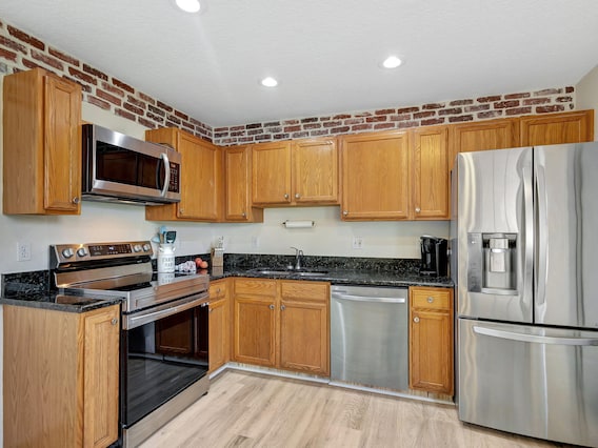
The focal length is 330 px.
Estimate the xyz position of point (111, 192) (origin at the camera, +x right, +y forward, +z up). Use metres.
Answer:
(-1.24, 2.21, 0.20)

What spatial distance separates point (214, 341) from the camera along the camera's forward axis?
113 inches

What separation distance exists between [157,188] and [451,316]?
2.45 m

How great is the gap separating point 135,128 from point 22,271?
1340mm

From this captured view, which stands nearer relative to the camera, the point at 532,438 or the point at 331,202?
the point at 532,438

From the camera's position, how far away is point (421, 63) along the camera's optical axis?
2206 mm

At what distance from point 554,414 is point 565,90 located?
237cm

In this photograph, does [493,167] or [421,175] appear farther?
[421,175]

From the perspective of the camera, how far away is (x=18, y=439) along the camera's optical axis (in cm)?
185

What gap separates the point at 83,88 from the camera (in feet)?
7.65

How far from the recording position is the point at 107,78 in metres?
2.49

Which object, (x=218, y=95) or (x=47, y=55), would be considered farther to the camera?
(x=218, y=95)

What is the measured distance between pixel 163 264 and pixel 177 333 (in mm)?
720

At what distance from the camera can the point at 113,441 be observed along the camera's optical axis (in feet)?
6.23

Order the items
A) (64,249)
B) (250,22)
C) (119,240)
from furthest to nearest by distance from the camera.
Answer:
(119,240)
(64,249)
(250,22)

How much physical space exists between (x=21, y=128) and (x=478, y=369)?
3.13 m

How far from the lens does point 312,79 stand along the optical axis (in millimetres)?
2484

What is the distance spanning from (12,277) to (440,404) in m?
2.98

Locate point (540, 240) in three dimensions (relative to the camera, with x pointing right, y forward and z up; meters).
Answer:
(1.50, 1.97, -0.10)

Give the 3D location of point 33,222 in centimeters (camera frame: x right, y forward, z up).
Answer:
(-162, 206, 1)

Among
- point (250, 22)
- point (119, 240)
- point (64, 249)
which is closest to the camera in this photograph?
point (250, 22)

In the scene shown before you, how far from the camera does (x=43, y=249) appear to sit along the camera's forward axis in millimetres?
2111

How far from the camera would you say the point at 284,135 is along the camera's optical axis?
342 centimetres
